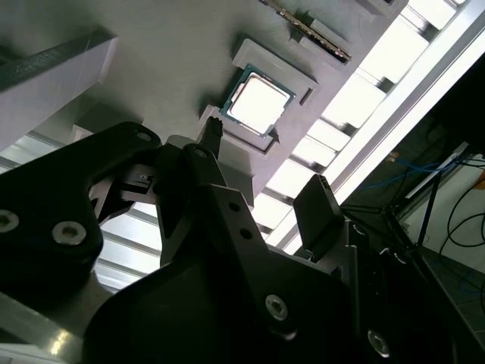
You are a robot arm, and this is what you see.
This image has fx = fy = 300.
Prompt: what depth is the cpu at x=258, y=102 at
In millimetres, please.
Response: 197

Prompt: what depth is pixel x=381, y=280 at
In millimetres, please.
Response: 90

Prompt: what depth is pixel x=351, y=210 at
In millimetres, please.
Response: 1263

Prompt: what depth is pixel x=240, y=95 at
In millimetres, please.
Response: 195

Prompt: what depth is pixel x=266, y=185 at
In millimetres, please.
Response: 253

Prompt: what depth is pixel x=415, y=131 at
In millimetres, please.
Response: 1161

